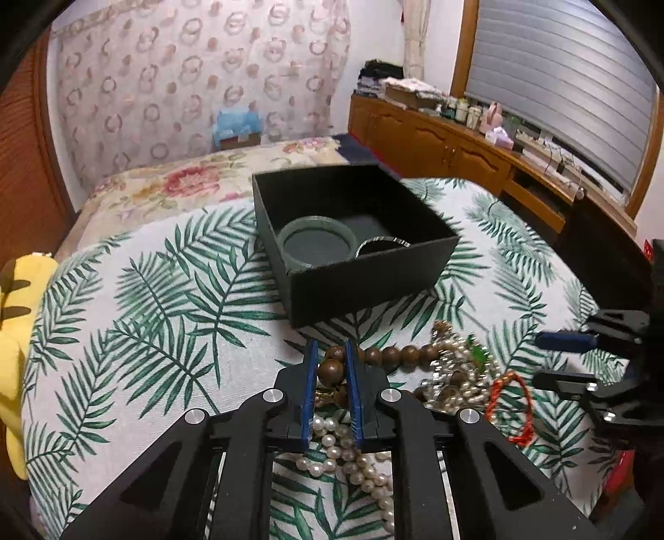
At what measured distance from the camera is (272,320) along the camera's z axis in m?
0.174

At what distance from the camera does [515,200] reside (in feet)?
3.398

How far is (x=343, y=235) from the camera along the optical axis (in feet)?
0.768

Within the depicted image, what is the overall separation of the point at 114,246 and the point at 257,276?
0.611 feet

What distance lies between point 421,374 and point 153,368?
18.2 centimetres

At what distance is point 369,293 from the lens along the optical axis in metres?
0.172

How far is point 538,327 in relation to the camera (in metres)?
0.187

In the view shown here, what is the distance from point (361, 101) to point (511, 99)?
3.955 feet

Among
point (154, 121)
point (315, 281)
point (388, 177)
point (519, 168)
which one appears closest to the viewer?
point (315, 281)

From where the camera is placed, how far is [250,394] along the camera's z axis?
0.137 meters

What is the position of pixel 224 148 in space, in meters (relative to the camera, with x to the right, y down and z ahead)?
(-0.749, -0.938, 1.489)

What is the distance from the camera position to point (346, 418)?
131mm

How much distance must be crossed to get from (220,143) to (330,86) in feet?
3.319

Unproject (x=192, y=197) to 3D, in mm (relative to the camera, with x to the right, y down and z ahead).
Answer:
(-513, -314, 805)

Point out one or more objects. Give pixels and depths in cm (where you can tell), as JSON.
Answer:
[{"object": "green bangle", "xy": [318, 245]}, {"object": "floral quilt", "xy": [174, 187], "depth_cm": 85.7}, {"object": "silver bangle", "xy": [384, 243]}, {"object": "wooden cabinet run", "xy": [452, 143], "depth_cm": 119.0}, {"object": "ring-patterned curtain", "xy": [199, 87]}, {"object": "pearl strand", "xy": [353, 457]}]

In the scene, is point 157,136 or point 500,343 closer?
point 500,343

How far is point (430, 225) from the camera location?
0.630 feet

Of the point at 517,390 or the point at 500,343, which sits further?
the point at 500,343
